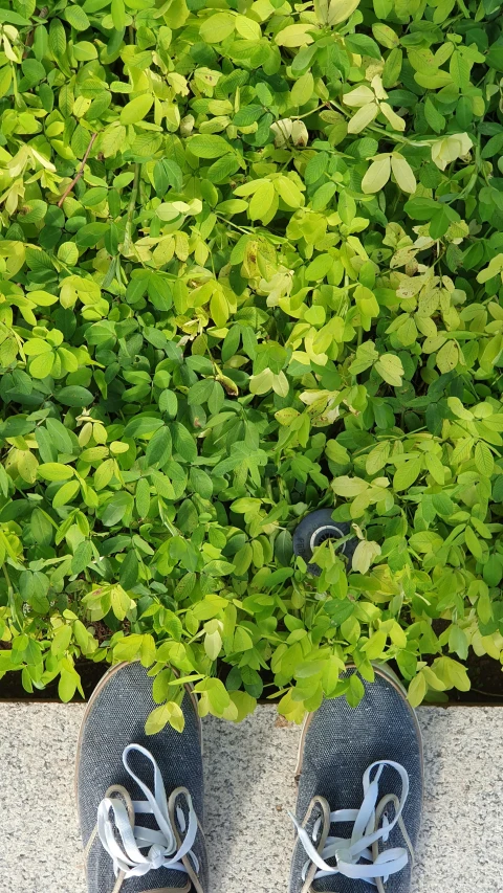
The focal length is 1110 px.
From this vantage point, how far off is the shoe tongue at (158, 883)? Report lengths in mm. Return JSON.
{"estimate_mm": 921}
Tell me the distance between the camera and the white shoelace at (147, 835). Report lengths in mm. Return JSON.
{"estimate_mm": 917}
